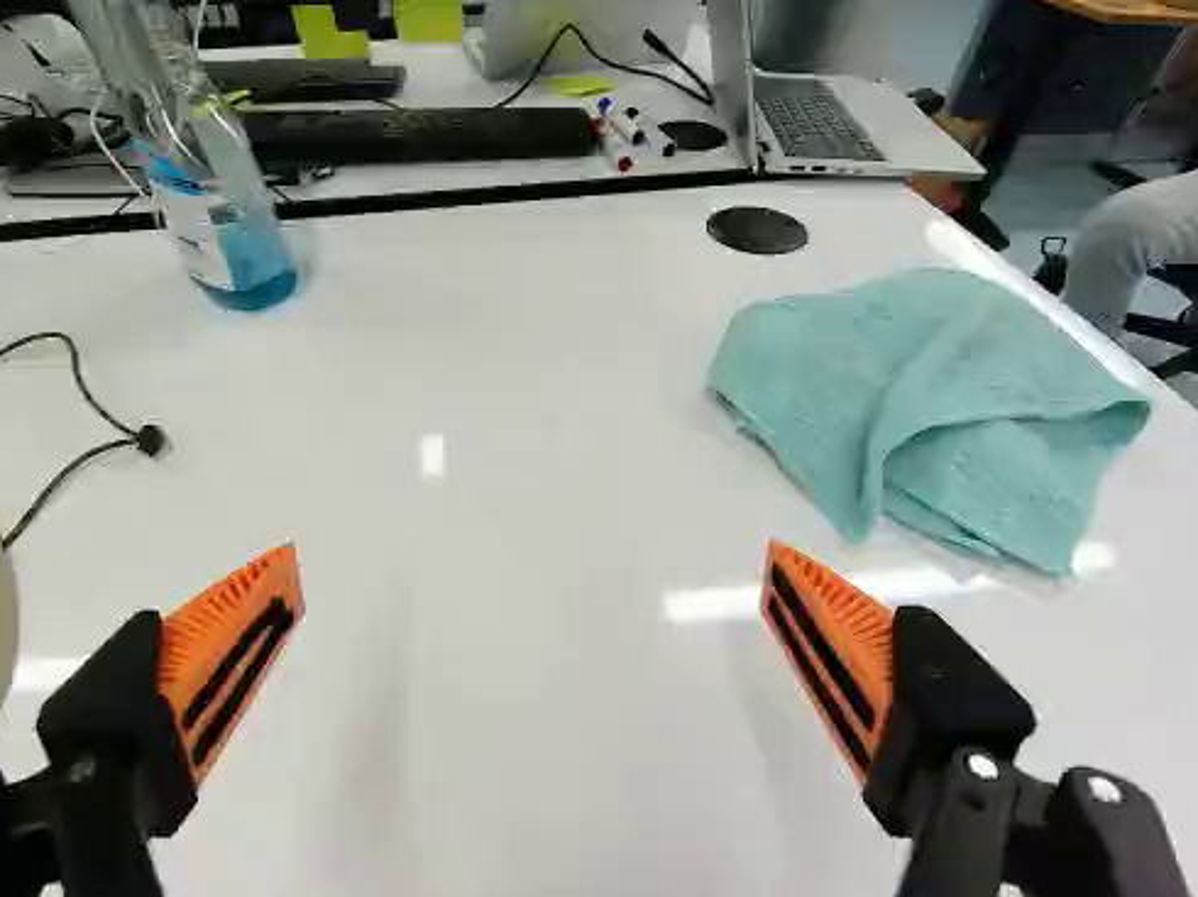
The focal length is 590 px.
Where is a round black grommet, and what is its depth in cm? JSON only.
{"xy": [761, 230], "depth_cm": 53.8}
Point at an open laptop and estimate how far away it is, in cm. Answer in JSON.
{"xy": [817, 118], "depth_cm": 68.8}
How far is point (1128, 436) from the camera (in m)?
0.340
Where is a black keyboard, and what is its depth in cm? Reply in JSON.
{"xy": [424, 138], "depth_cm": 63.4}
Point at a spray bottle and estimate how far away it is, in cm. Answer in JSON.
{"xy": [221, 206], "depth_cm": 40.1}
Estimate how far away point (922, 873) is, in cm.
8.8
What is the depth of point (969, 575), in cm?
28.5
